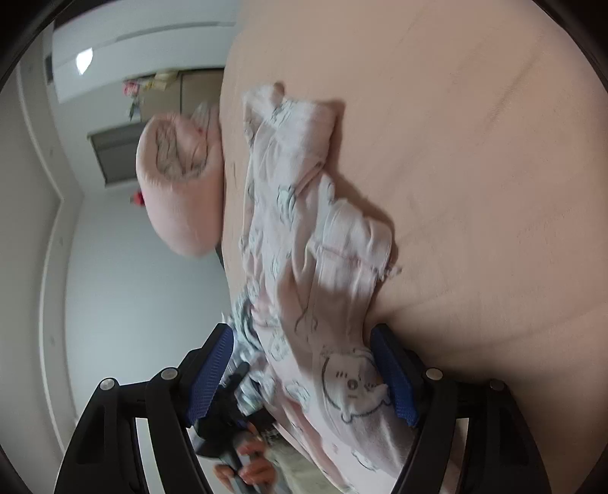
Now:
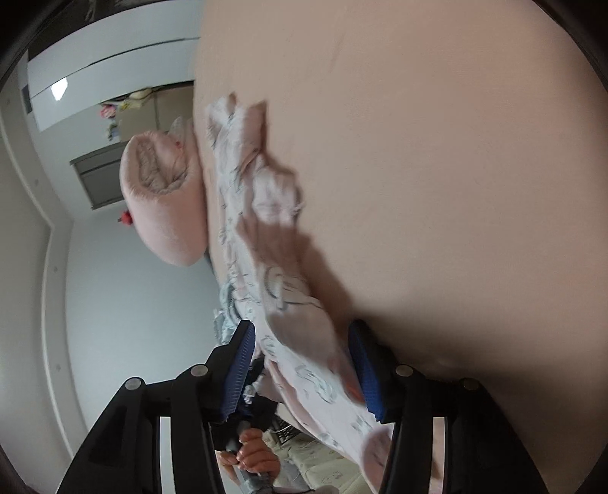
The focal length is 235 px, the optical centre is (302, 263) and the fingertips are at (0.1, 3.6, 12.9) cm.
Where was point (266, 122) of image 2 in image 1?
[340, 130]
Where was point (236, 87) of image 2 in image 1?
[285, 75]
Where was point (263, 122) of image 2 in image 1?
[335, 129]
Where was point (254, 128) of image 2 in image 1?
[324, 135]
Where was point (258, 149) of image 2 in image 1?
[322, 164]
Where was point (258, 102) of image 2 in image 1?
[330, 100]
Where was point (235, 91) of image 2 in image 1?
[283, 80]
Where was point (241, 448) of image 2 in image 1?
[243, 464]
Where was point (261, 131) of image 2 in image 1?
[330, 140]
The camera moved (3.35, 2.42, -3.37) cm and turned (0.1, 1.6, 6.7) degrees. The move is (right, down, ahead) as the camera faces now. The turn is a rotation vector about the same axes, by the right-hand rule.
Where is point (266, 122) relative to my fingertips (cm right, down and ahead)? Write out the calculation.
In image 1: (340, 130)
Lens distortion: too large to triangulate
Depth: about 13.5 cm
Right of the camera: about -2.4 cm
Down from the camera: about -9.5 cm
From the fingertips = (right, down, depth) - fingertips = (-2.4, -9.5, 13.5) - (0.1, 3.6, 12.9) = (-2.5, -13.1, 0.6) cm
Would the fingertips close on that exact spot? no
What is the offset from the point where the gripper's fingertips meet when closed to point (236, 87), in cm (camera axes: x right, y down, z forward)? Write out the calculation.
In image 1: (285, 75)
Lens distortion: too large to triangulate
Depth: about 17.8 cm
Right of the camera: about -6.6 cm
Down from the camera: about -17.7 cm
From the fingertips = (right, down, depth) - fingertips = (-6.6, -17.7, 17.8) - (0.1, 3.6, 12.9) = (-6.7, -21.3, 4.9) cm
Would the fingertips close on that exact spot? no
